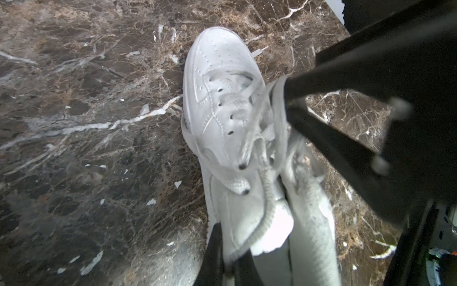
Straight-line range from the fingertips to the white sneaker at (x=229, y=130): six centimetres.
